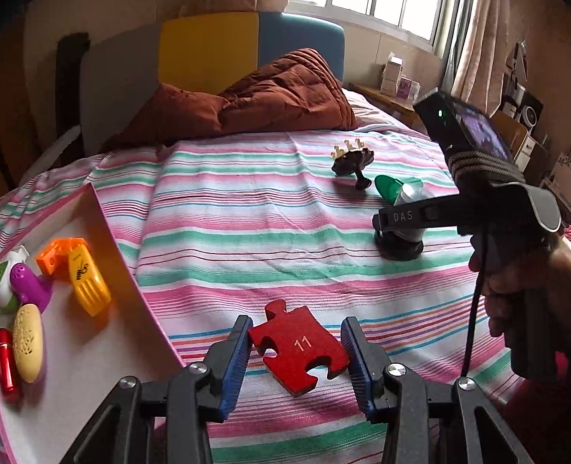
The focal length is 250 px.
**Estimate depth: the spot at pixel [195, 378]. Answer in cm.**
6.6 centimeters or so.

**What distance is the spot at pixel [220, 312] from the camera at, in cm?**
Looks like 16.0 centimeters.

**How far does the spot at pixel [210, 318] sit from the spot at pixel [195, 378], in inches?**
Best guess: 3.7 inches.

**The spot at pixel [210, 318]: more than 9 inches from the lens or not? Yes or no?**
No

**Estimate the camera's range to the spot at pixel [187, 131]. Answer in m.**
Looks like 0.375 meters.

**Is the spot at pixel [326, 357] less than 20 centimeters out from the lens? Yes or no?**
Yes

